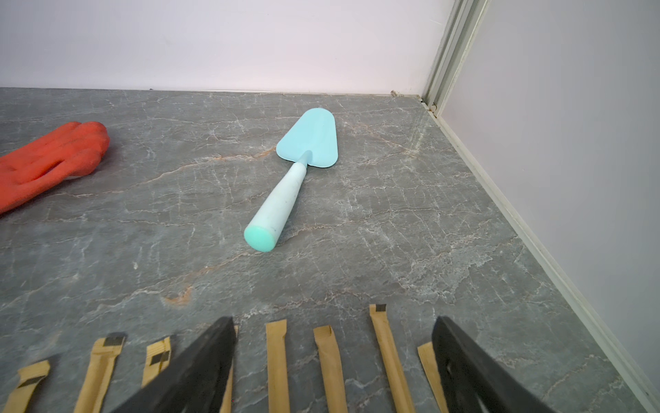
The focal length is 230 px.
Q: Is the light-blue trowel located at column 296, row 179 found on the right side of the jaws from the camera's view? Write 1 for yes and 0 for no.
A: 0
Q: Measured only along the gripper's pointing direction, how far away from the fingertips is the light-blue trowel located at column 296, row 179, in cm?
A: Looks like 15.4 centimeters.
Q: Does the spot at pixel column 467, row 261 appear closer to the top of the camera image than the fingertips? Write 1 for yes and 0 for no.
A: 1.
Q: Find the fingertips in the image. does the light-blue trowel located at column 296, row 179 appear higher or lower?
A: In the image, the light-blue trowel located at column 296, row 179 appears higher than the fingertips.
